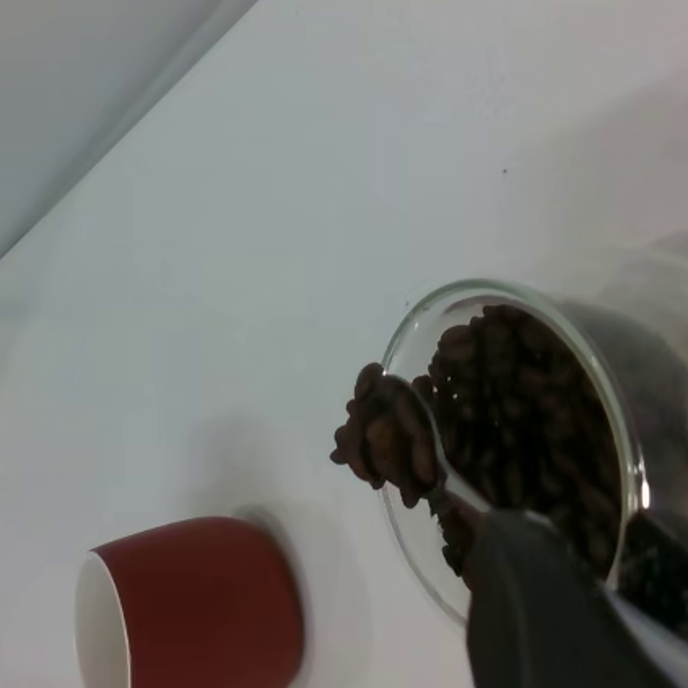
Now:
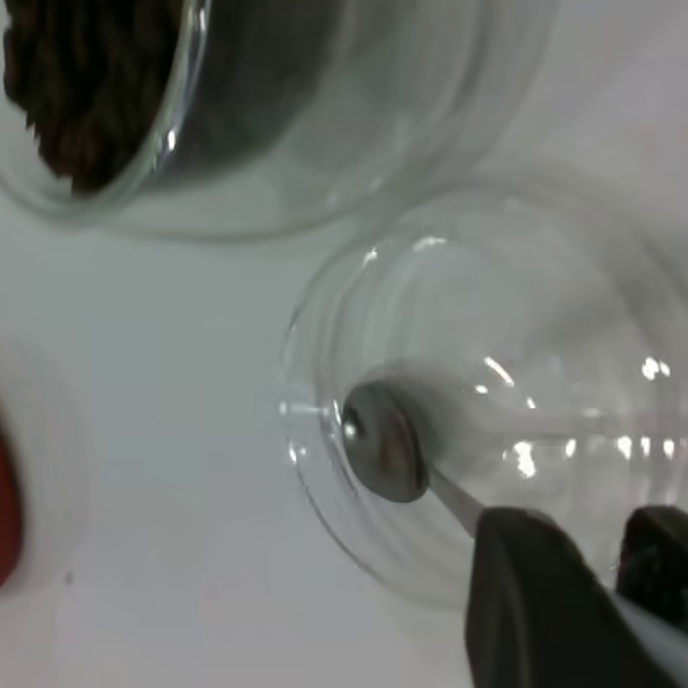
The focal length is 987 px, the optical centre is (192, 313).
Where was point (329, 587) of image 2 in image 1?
out of view
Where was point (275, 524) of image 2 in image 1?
out of view
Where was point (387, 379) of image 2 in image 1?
out of view
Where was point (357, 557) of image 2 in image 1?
out of view
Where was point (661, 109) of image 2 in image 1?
out of view
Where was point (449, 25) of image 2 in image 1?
out of view
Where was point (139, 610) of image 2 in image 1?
out of view
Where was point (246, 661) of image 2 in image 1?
out of view
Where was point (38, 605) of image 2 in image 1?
out of view
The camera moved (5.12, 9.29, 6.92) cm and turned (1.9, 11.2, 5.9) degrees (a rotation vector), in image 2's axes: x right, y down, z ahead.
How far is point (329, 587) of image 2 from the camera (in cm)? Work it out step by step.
Same point in image 1: out of view, so can't triangulate
Estimated depth ~ 24.3 cm
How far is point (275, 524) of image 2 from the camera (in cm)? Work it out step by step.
Same point in image 1: out of view, so can't triangulate
Estimated depth ~ 25.6 cm
